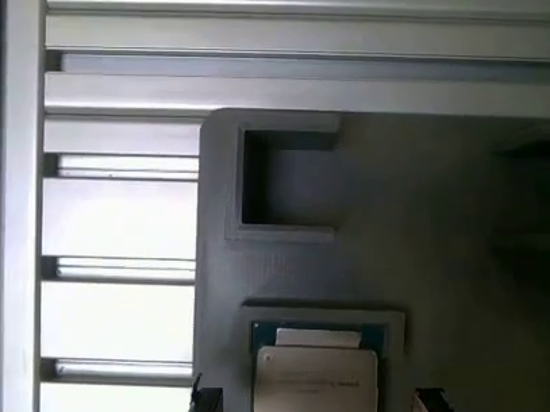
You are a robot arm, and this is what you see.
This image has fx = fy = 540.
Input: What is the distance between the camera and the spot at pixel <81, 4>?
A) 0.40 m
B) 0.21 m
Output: B
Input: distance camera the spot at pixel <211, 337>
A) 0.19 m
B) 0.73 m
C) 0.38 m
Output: A
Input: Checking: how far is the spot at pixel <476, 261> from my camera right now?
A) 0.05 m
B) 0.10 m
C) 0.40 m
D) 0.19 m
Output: D
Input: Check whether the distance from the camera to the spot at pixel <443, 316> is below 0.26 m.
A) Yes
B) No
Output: A
